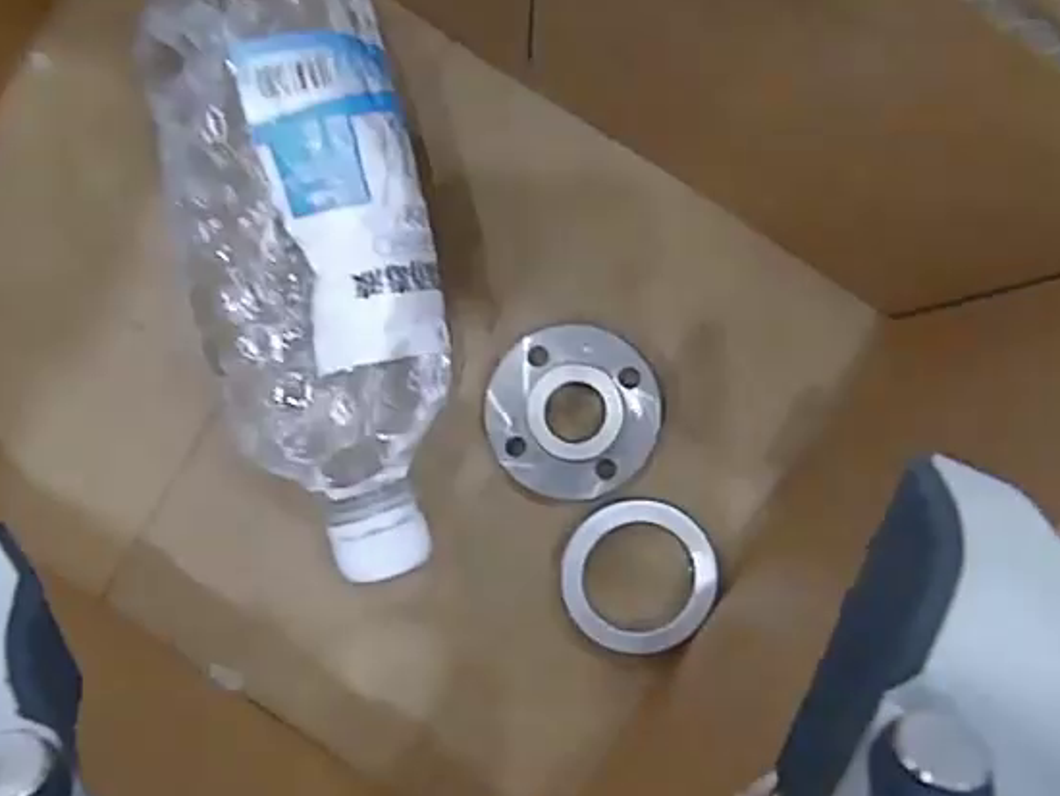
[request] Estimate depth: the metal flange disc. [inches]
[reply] 12.3
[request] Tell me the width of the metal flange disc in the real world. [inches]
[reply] 2.3
